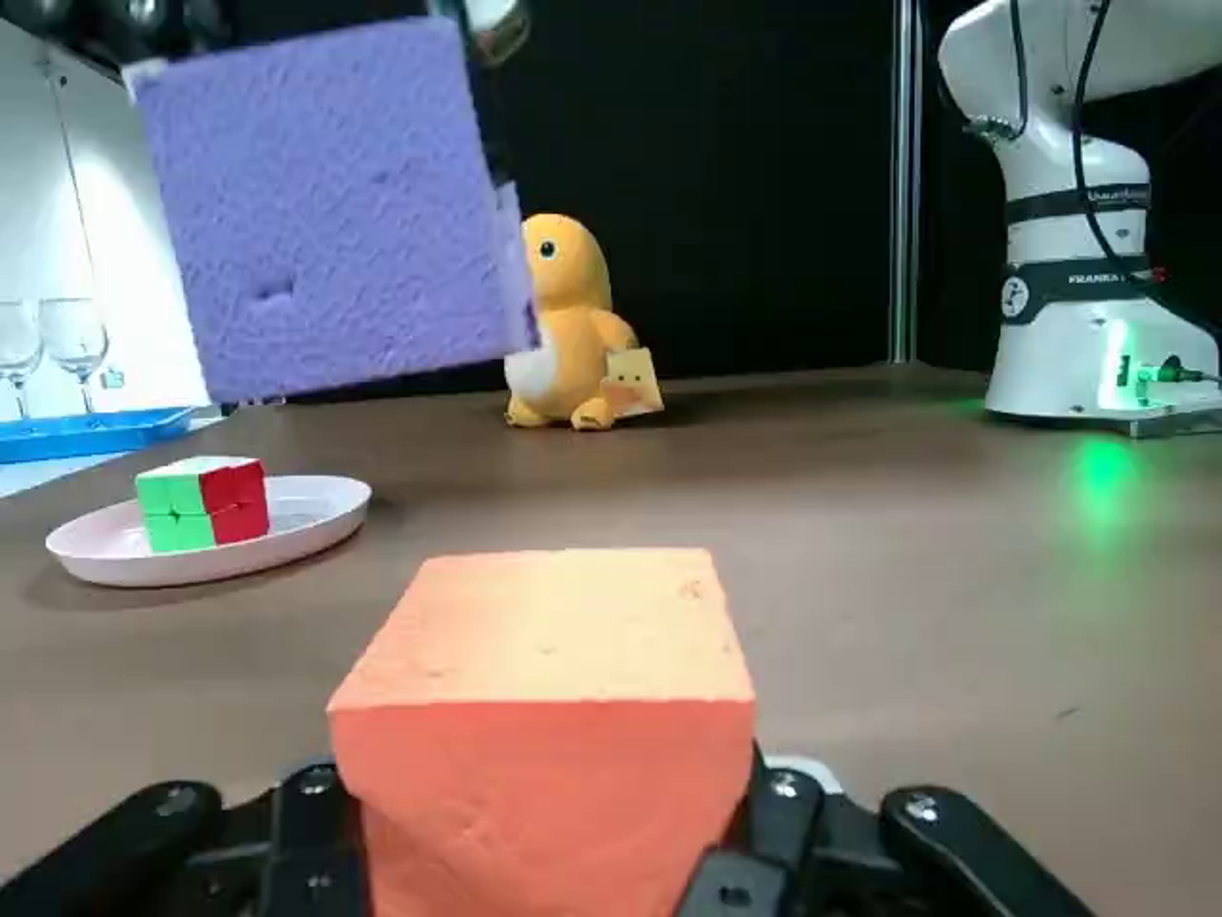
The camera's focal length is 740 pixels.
Input: Can you estimate how far the purple foam block located at (350, 253) is from the orange foam block located at (545, 717)?
Output: 176 millimetres
Input: Depth to the purple foam block located at (350, 253), please.
Output: 227 millimetres
Input: What's the actual width across the purple foam block located at (350, 253)?
Output: 96 millimetres
